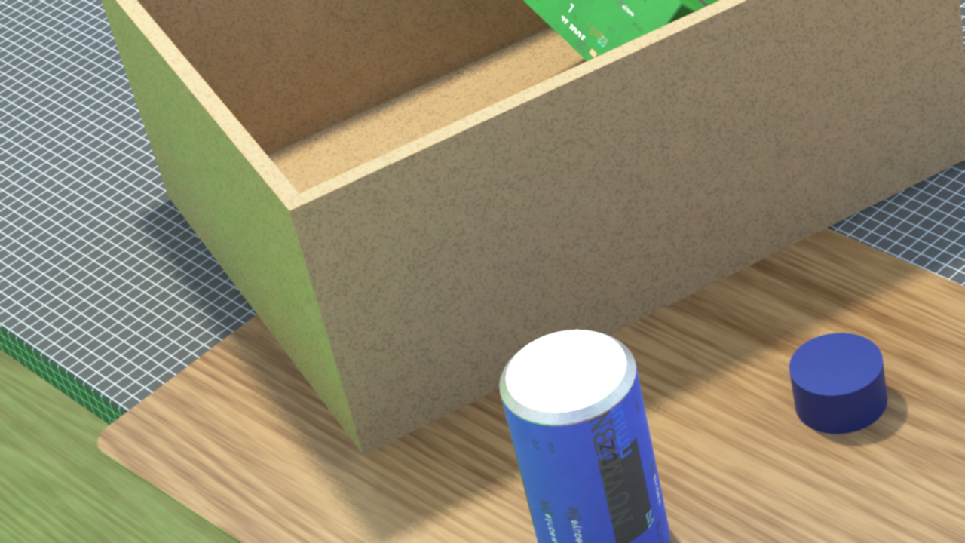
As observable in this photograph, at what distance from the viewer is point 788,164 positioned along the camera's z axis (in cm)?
138.9

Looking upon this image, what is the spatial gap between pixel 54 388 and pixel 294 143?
3.328 ft

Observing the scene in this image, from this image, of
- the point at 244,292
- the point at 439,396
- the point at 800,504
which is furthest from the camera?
the point at 244,292

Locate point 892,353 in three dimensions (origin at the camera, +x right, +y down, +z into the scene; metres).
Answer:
(0.219, 0.044, 1.335)

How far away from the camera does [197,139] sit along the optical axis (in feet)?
4.573

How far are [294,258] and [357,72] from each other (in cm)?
31.8

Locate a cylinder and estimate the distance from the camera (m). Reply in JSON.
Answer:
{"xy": [838, 383], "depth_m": 1.285}

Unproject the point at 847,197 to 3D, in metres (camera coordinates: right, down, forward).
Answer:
(0.207, -0.042, 1.423)

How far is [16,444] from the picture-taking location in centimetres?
247.6

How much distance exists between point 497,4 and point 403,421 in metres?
0.362

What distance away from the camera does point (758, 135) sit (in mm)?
1367

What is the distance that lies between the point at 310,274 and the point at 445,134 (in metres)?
0.099

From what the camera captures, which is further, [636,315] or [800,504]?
[636,315]

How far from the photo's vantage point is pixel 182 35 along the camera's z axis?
4.961ft

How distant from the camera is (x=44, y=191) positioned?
1.610 m

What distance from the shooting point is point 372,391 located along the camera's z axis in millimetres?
1333

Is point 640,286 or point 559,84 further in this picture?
point 640,286

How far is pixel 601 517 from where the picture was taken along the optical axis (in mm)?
1204
